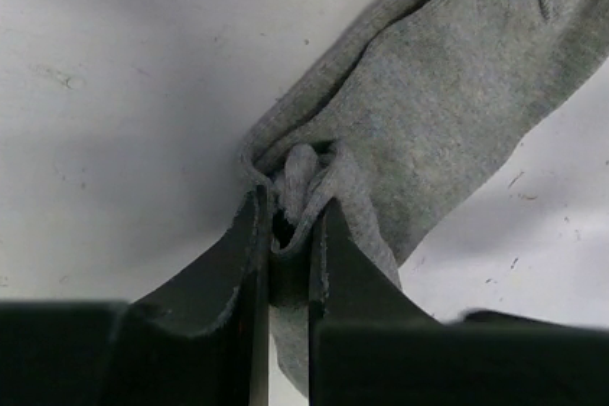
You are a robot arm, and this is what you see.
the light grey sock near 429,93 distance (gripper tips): 0.057 m
